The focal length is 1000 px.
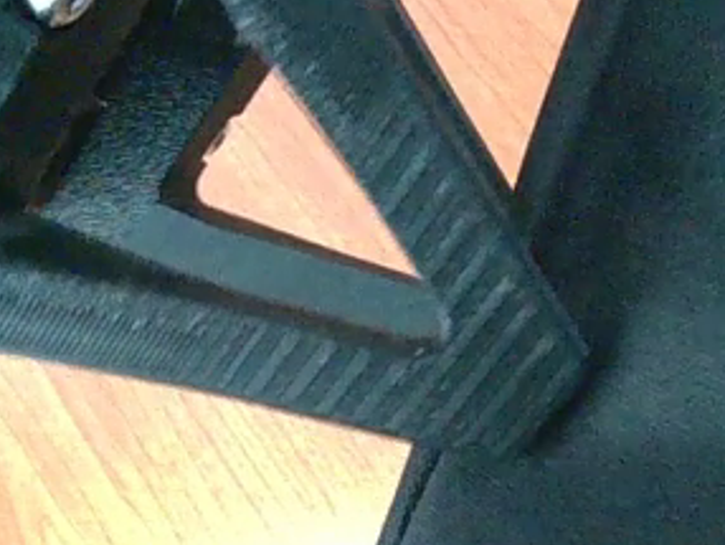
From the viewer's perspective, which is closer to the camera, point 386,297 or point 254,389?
point 254,389

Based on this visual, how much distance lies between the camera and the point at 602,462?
0.390 feet

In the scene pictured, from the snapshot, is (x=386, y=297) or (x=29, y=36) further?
(x=386, y=297)

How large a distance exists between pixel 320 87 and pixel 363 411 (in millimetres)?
35

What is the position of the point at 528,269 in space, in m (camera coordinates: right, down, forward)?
(0.017, 0.000, 0.104)

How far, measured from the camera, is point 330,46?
0.313ft

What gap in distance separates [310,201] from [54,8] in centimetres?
19.5

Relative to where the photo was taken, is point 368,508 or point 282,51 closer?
point 282,51

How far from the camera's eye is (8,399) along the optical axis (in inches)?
14.10

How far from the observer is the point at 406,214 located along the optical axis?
10.1 cm

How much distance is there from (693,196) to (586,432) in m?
0.032

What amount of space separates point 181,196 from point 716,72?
0.249ft

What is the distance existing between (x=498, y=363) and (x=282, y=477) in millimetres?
179

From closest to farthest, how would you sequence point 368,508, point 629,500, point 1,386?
point 629,500 < point 368,508 < point 1,386

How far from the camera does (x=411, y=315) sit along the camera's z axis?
13.4 cm

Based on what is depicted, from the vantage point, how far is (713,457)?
4.39 inches

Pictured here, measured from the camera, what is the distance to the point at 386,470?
10.08 inches

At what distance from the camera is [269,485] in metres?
0.279

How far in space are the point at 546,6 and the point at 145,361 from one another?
18.3 centimetres

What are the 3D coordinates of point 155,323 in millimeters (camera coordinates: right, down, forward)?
(-21, 5, 103)

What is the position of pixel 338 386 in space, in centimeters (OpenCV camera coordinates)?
(-0.3, 1.2, 10.7)

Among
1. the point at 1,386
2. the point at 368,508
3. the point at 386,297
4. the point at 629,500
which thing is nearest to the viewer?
the point at 629,500

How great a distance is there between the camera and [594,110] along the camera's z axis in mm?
140
